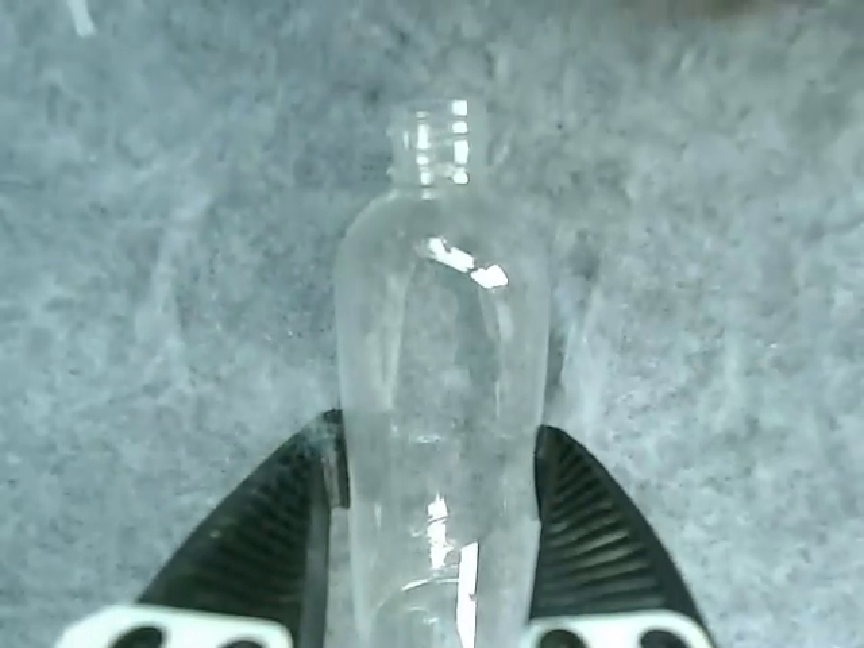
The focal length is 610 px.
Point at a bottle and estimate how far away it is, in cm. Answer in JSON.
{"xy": [442, 282], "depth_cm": 12.3}
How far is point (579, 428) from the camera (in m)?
0.140
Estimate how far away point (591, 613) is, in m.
0.081
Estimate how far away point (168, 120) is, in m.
0.123
